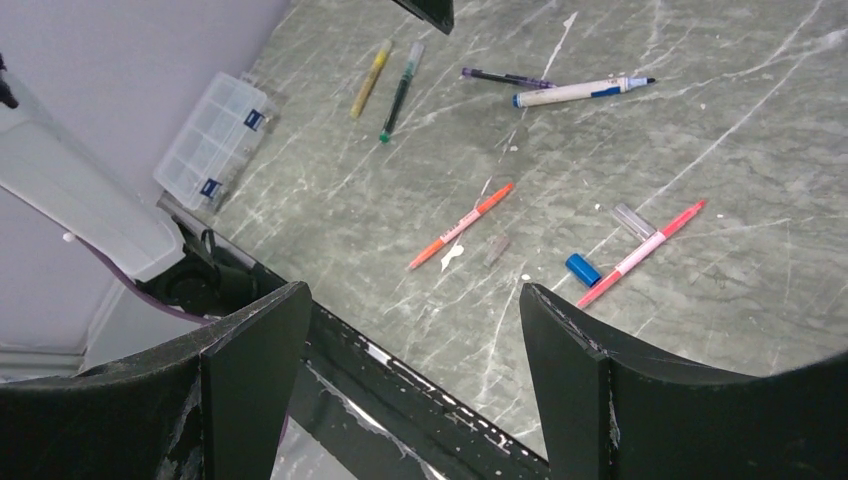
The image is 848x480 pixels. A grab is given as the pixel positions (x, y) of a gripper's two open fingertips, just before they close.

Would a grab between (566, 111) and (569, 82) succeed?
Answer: Yes

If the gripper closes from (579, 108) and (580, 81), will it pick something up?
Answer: Yes

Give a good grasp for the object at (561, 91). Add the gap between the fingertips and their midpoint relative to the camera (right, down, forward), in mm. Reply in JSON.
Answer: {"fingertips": [[563, 121], [585, 71]], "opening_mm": 61, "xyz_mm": [149, -148, 451]}

